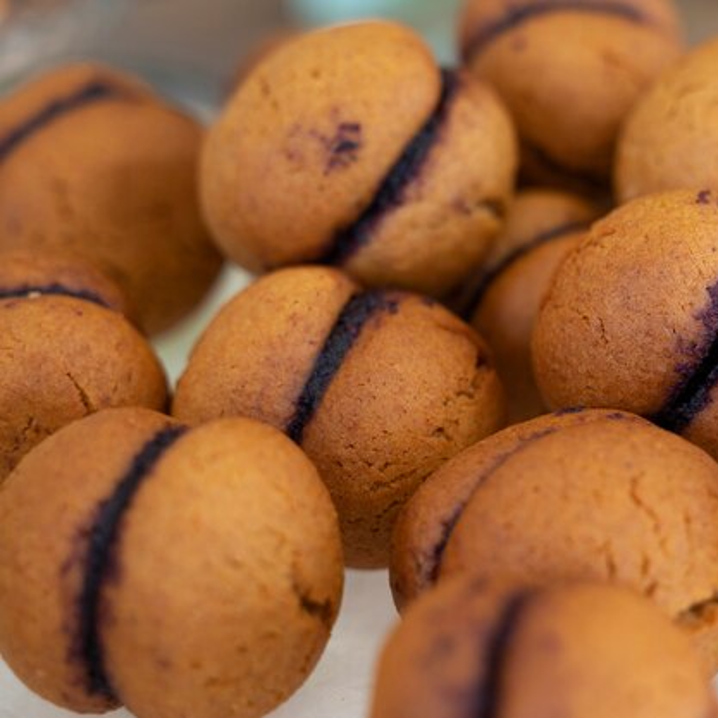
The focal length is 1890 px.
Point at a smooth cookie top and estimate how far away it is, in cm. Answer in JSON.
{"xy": [315, 138], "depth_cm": 18.7}
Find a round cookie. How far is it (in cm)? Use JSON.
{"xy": [589, 520], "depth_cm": 15.2}
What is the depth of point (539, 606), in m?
0.142
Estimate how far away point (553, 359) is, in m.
0.176
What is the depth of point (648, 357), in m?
0.171
